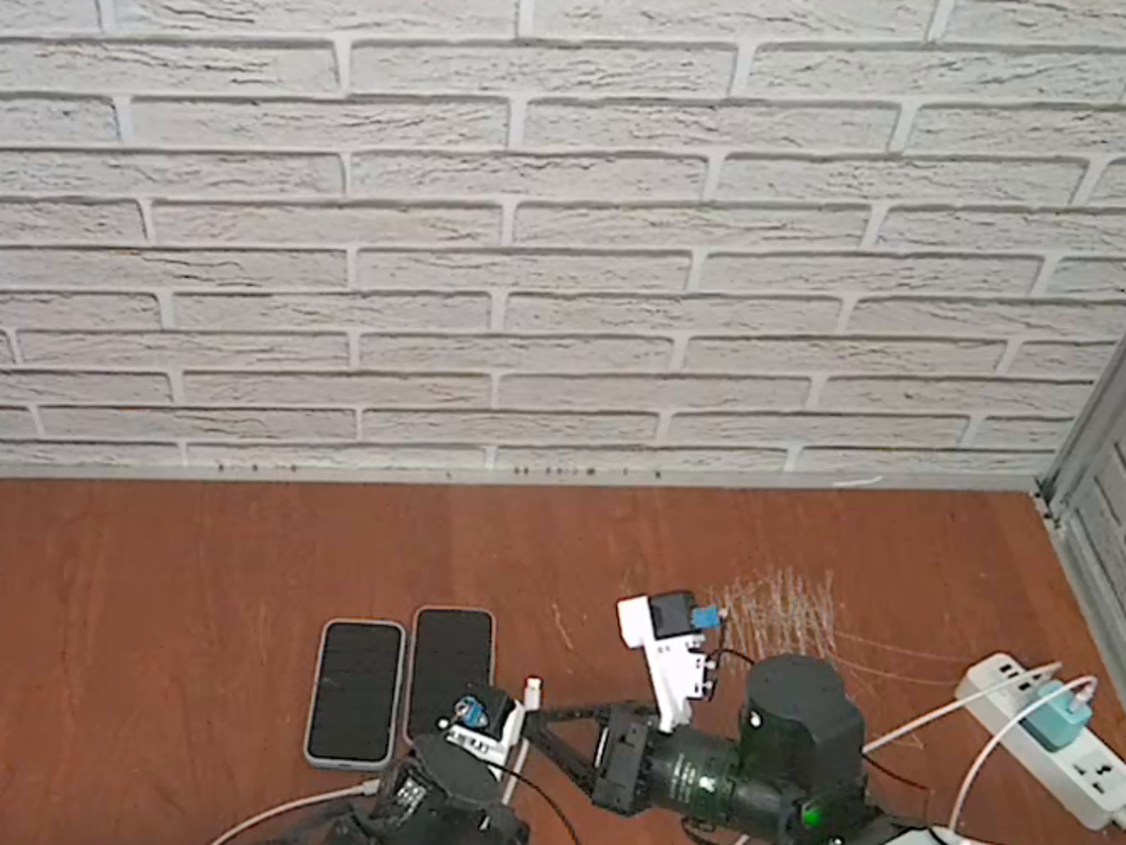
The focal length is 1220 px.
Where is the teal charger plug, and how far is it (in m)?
(1056, 722), 0.975 m
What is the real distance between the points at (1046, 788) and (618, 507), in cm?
45.4
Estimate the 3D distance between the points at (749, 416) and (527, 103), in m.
0.406
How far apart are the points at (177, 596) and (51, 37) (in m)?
0.478
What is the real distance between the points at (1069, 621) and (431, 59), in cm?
76.4
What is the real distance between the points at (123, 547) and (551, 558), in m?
0.414
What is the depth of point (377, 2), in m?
0.902
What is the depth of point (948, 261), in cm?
107.3
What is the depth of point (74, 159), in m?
1.005
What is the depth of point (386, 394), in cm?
119.0
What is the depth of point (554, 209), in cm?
103.9
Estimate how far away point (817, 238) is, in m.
1.063
